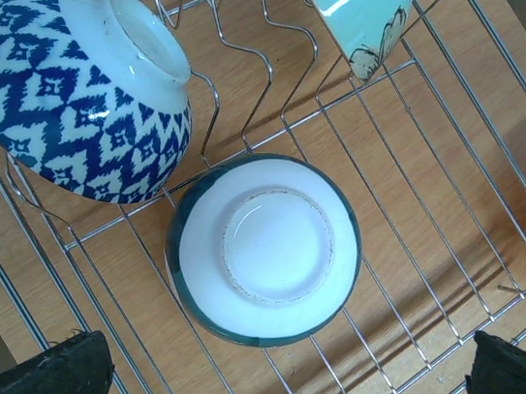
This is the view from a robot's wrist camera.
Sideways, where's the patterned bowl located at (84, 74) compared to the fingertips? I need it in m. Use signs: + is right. -0.082
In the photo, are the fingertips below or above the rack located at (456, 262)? below
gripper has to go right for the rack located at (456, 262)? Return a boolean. true
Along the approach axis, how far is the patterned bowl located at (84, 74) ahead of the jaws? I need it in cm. 8.8
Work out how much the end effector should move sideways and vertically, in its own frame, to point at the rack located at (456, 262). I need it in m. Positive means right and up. [0.132, -0.087]
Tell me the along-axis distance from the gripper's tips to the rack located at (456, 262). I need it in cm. 18.5
